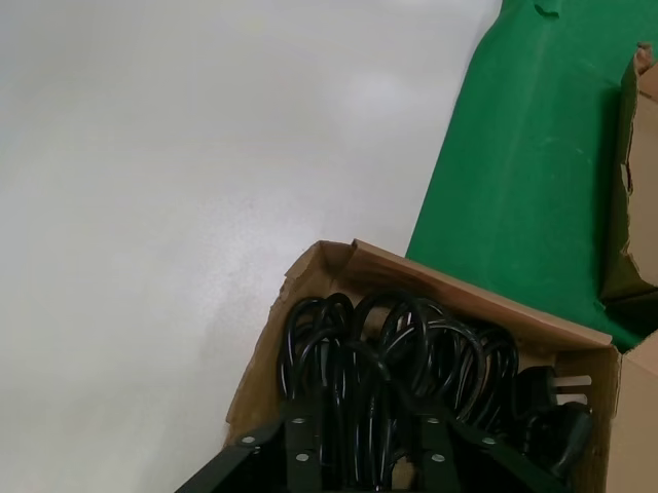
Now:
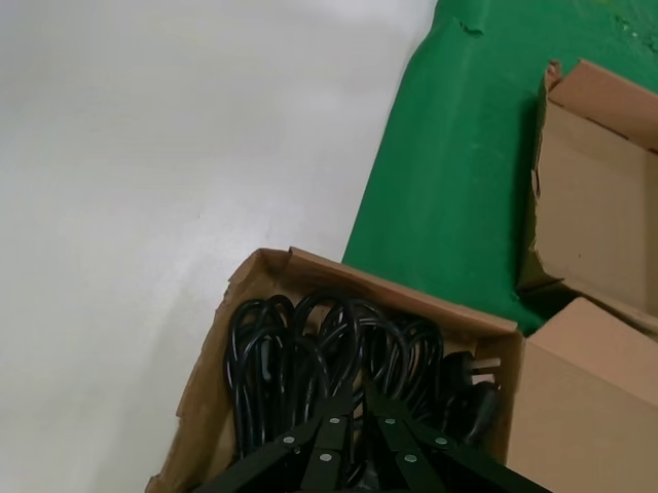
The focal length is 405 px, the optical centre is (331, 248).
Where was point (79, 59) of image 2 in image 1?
[135, 44]
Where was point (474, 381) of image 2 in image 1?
[560, 401]
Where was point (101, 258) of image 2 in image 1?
[150, 247]
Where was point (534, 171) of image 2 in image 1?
[624, 165]
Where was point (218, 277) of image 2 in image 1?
[271, 273]
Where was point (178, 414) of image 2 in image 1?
[228, 420]
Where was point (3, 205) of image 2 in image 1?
[56, 190]
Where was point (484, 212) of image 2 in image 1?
[562, 211]
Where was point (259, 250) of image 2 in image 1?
[319, 242]
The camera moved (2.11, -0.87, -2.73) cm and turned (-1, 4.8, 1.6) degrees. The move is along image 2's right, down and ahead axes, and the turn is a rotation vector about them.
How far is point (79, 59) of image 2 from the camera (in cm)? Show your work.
Same point in image 1: (135, 44)
Lens distortion: small
Without the rotation = (135, 44) rotated by (1, -4.8, -1.6) degrees = (83, 32)
Shift in y = 32 - 59 = -27 px
Pixels from centre = 32 - 248 = -216 px
Depth = (focal length * move down - pixels from centre * move ahead) / shift = (405 * (-0.87) - (-216) * (-2.73)) / (-27) = (-352.35 - 589.68) / (-27) = -942.03 / (-27) = 34.9 cm
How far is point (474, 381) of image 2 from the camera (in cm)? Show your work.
Same point in image 1: (560, 401)
Lens distortion: small
Without the rotation = (560, 401) rotated by (1, -4.8, -1.6) degrees = (520, 381)
Shift in x = 520 - 474 = 46 px
Pixels from centre = 520 - 331 = 189 px
Depth = (focal length * move right - pixels from centre * move ahead) / shift = (405 * 2.11 - 189 * (-2.73)) / 46 = (854.55 - (-515.97)) / 46 = 1370.52 / 46 = 29.8 cm
